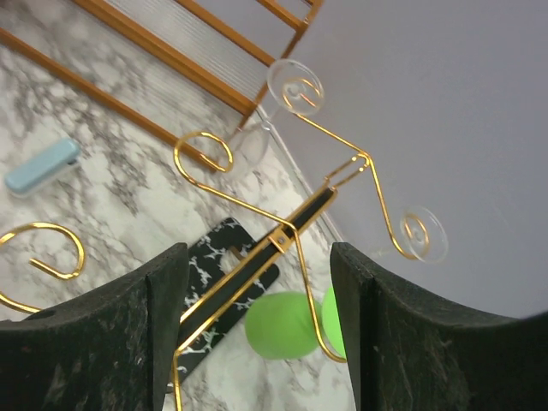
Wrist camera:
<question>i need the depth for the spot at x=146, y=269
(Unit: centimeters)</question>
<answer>about 11 centimeters</answer>
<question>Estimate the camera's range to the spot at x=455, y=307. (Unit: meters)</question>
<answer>about 0.08 meters</answer>
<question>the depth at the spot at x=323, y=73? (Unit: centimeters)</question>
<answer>about 63 centimeters</answer>
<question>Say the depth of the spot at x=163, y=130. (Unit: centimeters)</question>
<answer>about 60 centimeters</answer>
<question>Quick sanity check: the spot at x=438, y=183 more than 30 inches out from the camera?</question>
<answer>nope</answer>
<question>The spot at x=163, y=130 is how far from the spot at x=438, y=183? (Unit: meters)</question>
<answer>about 0.48 meters</answer>
